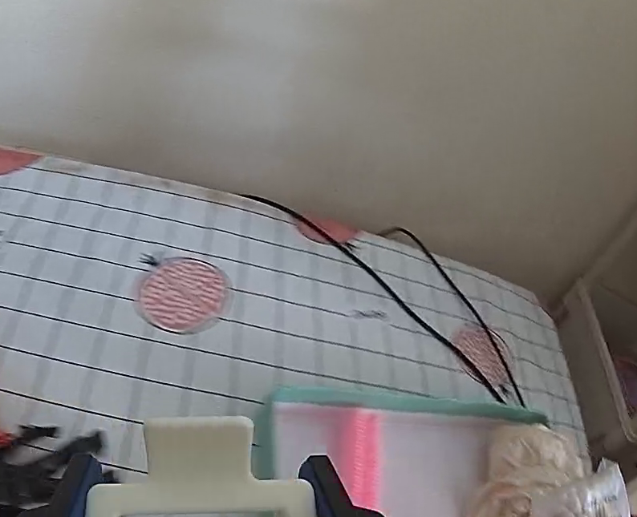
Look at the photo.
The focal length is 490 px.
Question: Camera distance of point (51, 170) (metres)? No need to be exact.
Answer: 0.37m.

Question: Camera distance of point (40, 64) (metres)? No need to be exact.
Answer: 0.39m.

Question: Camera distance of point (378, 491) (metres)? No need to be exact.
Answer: 0.26m.

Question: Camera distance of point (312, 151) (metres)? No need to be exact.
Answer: 0.49m.

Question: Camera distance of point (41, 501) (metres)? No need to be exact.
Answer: 0.19m.

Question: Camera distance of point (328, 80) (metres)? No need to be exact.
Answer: 0.44m.

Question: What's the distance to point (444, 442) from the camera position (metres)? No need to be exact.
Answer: 0.33m.

